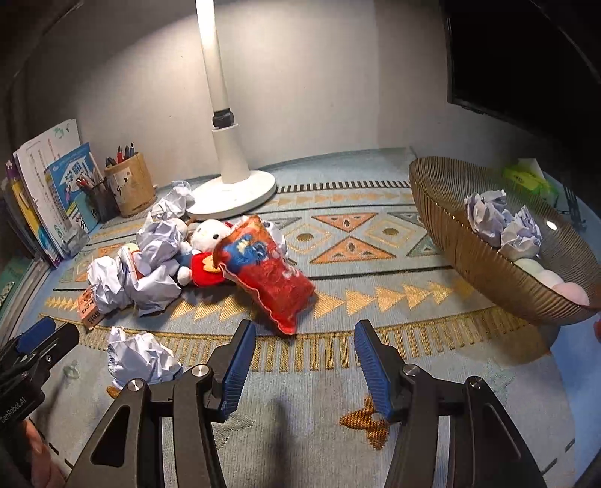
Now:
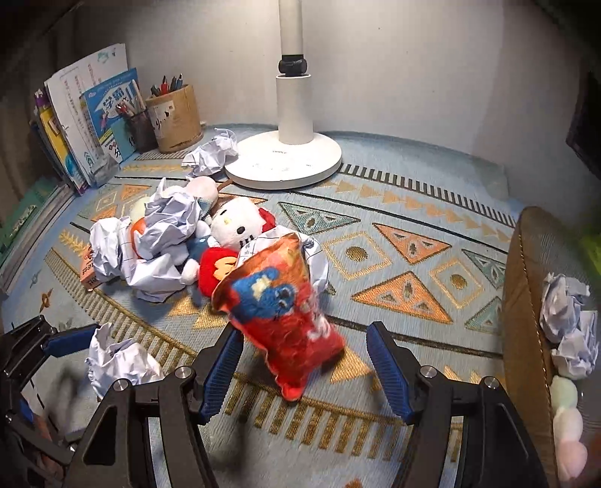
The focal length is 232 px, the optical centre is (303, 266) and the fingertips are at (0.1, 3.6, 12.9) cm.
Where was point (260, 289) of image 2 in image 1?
[243, 247]
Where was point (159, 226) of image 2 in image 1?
[154, 243]
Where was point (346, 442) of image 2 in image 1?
[347, 358]
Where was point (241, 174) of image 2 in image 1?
[201, 212]
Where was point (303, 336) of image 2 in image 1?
[280, 275]
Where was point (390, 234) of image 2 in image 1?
[327, 219]
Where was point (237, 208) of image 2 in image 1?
[209, 225]
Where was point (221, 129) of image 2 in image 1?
[177, 181]
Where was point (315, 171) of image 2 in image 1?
[258, 195]
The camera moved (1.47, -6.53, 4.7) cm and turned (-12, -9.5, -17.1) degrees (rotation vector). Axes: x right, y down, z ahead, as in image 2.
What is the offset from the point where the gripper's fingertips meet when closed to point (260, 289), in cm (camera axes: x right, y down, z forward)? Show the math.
Match in image 1: (243, 247)
Lens distortion: small
Without the rotation = (243, 247) rotated by (12, 9.5, 17.1) degrees = (296, 187)
Shift in y = 187 − 289 = -102 px
Pixels from centre = 187 − 266 = -79 px
Depth = (focal length × move down − pixels from centre × move ahead) ÷ shift = (232 × (-6.53) − (-79) × 4.7) ÷ (-102) = (-1514.96 − (-371.3)) ÷ (-102) = -1143.66 ÷ (-102) = 11.2 cm
Right of the camera = (x − centre x) × depth ÷ focal length = (260 − 303) × 11.2 ÷ 232 = -2.1 cm
Down from the camera = (y − centre y) × depth ÷ focal length = (289 − 266) × 11.2 ÷ 232 = 1.1 cm
Offset = (right, down, depth) − fingertips = (-2.1, 1.1, 11.2) − (0.1, 3.6, 12.9) = (-2.2, -2.5, -1.7) cm
If I closed now, would that point be between the fingertips? no
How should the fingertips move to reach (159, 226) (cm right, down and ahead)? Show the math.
Match in image 1: (154, 243)
Lens distortion: too large to triangulate
Estimated depth ≈ 14.1 cm
Right of the camera ≈ -10.3 cm
Down from the camera ≈ -2.8 cm
Offset = (right, down, depth) − fingertips = (-10.3, -2.8, 14.1) − (0.1, 3.6, 12.9) = (-10.4, -6.4, 1.2) cm
If I closed now, would that point be between the fingertips? no
